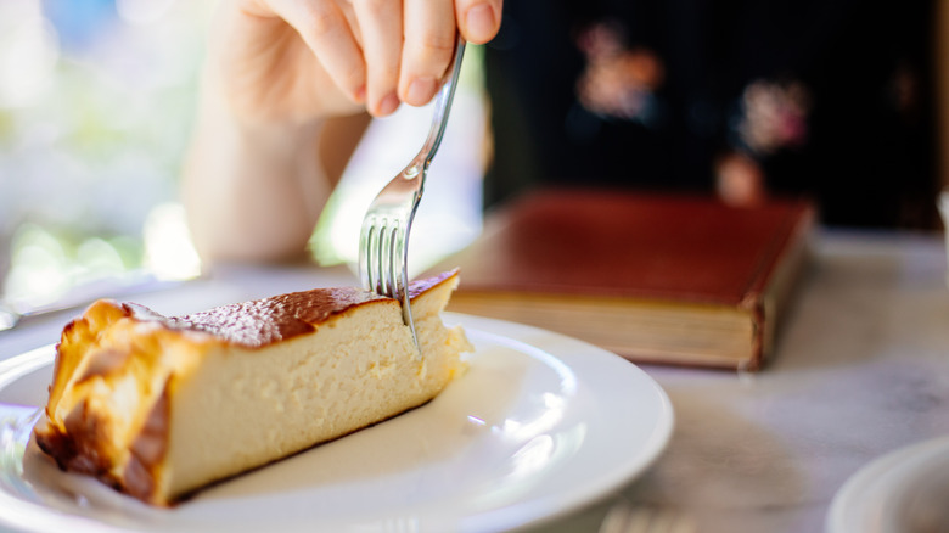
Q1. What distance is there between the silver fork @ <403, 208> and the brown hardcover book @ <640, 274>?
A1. About 13.0 centimeters

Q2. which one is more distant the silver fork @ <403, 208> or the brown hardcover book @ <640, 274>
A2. The brown hardcover book

